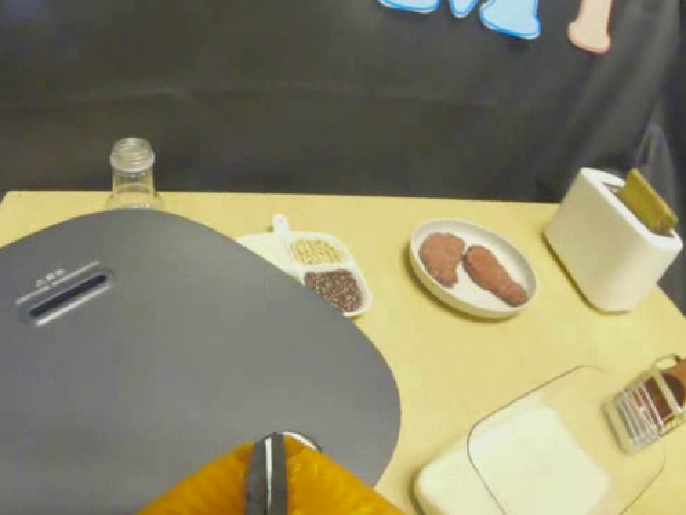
Of point [381, 49] and point [463, 260], the one nearer the lens is point [381, 49].
The 3D distance between point [381, 49] and point [565, 235] comes to 20 inches.
The distance from the camera to point [217, 177] is 27 inches.
In camera coordinates, point [569, 427] has a depth of 19 inches.
Point [116, 472] is at a depth of 6 inches.
In terms of distance to the camera, between point [565, 235] and point [233, 39] the larger belongs to point [565, 235].
